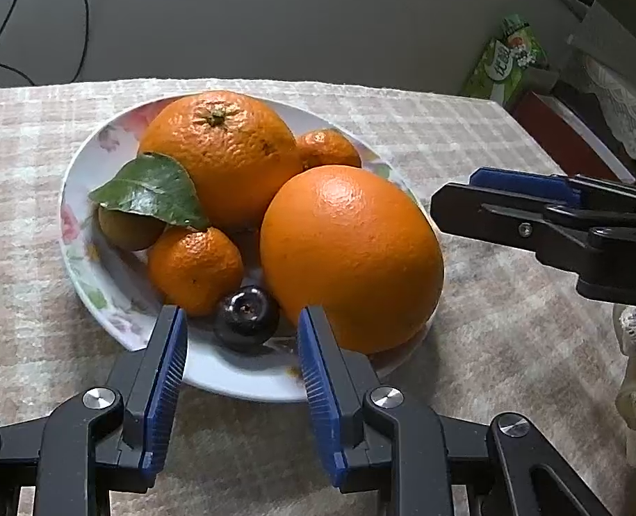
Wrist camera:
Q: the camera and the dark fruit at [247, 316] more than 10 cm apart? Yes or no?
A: yes
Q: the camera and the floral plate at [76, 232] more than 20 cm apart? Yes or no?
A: no
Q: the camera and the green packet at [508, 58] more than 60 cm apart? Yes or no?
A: yes
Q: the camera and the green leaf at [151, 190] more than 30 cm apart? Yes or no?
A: no
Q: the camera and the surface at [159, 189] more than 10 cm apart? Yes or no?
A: yes
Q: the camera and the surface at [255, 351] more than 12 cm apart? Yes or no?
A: yes
